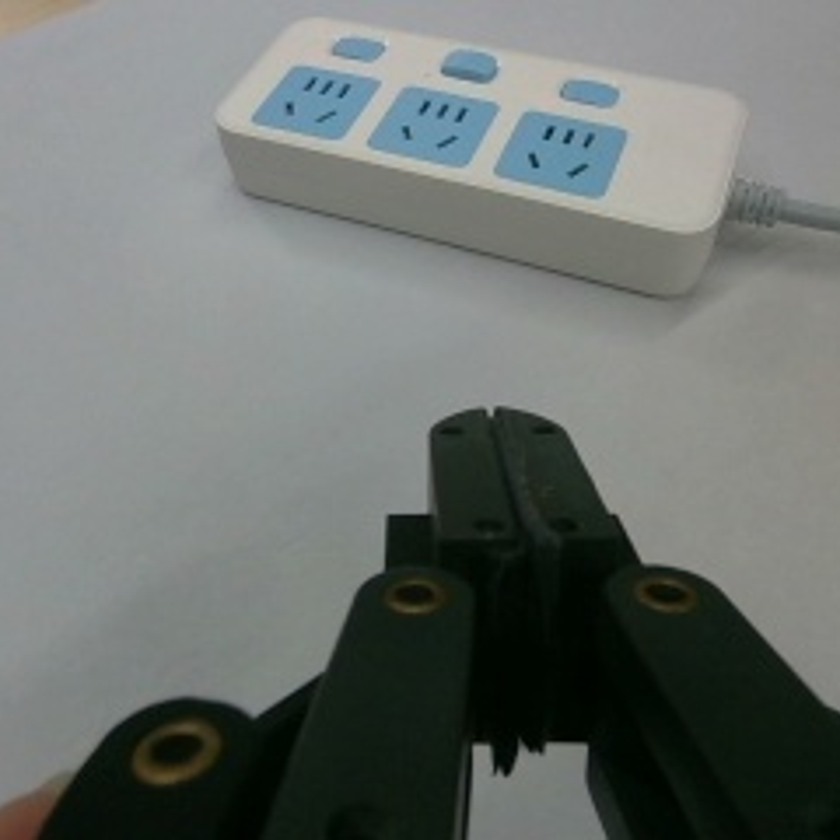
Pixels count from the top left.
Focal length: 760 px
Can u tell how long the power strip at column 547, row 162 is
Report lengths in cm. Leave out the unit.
16.6

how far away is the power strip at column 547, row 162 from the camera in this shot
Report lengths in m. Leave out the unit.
0.233

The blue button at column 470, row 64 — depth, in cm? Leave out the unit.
25.9

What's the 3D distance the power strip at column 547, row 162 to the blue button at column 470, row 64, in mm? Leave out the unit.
54

